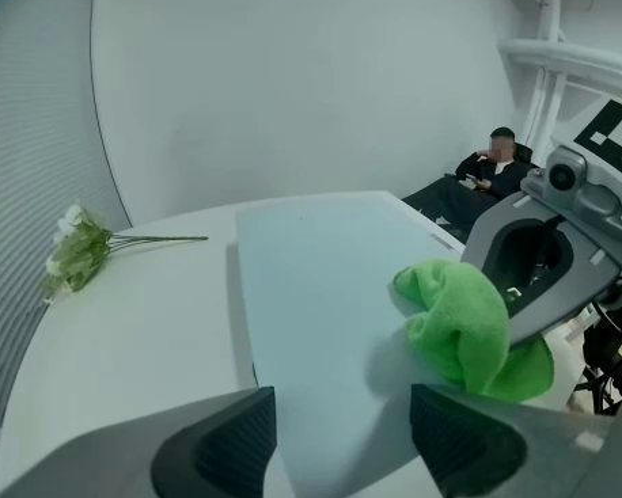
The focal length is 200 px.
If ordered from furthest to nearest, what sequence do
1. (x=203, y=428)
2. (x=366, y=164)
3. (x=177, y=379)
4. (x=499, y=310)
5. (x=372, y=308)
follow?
1. (x=366, y=164)
2. (x=177, y=379)
3. (x=372, y=308)
4. (x=499, y=310)
5. (x=203, y=428)

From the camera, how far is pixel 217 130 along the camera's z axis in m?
1.02

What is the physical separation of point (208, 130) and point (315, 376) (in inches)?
50.09

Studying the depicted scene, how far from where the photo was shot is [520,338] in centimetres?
6.6

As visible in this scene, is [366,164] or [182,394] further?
[366,164]

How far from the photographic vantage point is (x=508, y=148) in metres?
1.09

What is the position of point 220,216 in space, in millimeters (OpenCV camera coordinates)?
(-195, -73, 441)

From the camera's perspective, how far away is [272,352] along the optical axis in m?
0.10

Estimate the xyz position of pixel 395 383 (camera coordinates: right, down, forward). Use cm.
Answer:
(4.3, 6.9, 8.5)

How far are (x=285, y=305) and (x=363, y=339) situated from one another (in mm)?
52

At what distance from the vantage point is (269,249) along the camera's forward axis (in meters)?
0.16

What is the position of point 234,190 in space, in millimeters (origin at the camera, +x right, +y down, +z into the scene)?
(-450, -347, 1197)

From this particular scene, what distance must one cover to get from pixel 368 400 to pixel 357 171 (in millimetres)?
1416

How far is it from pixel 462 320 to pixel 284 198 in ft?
1.61

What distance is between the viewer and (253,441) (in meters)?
0.06

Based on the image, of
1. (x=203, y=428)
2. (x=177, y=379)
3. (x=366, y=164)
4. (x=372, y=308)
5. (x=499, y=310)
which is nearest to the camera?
(x=203, y=428)

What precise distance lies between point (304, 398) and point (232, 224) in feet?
1.22

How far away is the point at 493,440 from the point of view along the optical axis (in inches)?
0.98

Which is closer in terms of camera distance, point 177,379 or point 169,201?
point 177,379

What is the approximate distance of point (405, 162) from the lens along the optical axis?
136.9 cm

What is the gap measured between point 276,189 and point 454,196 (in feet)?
4.02

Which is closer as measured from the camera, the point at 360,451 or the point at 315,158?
the point at 360,451

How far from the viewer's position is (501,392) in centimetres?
6.7
